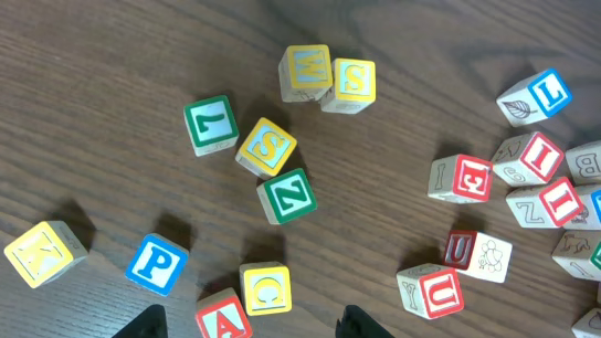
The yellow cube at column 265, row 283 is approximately 0.031 metres in width.
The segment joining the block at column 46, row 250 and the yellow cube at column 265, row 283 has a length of 0.136 metres.
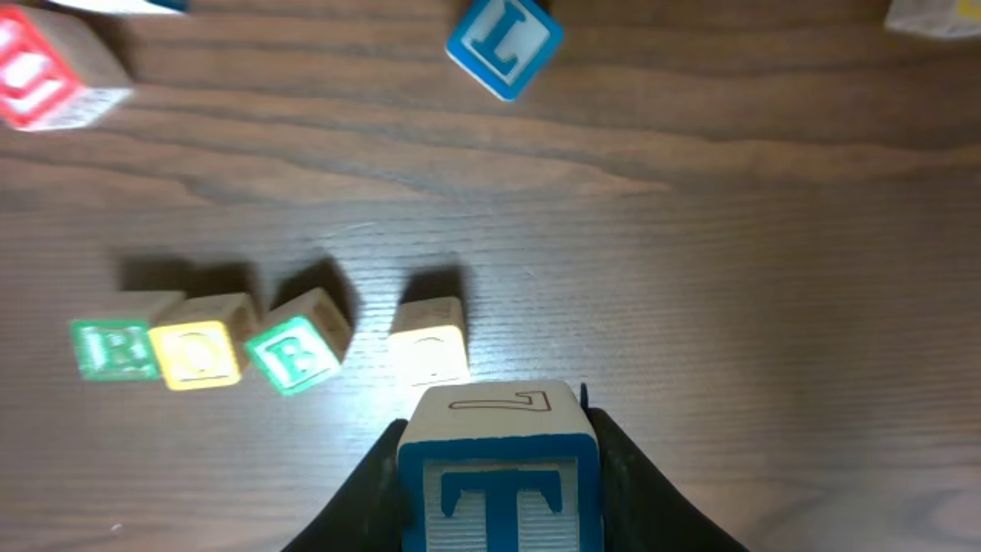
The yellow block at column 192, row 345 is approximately 0.032 metres in width.
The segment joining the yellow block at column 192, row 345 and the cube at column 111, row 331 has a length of 0.032 metres.
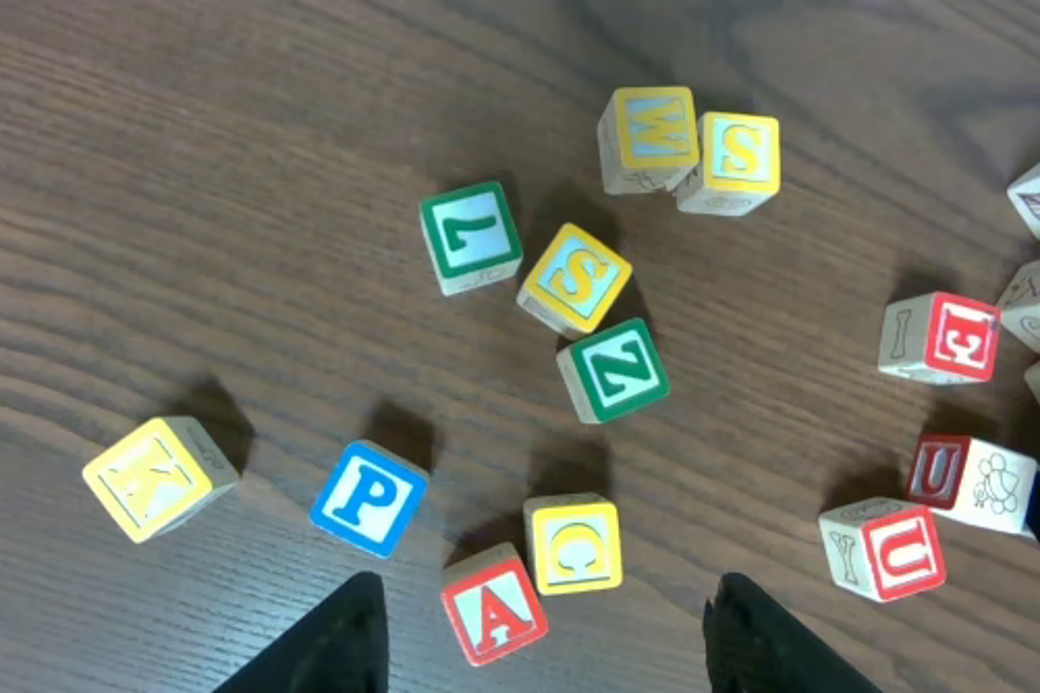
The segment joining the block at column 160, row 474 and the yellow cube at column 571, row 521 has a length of 0.136 metres.
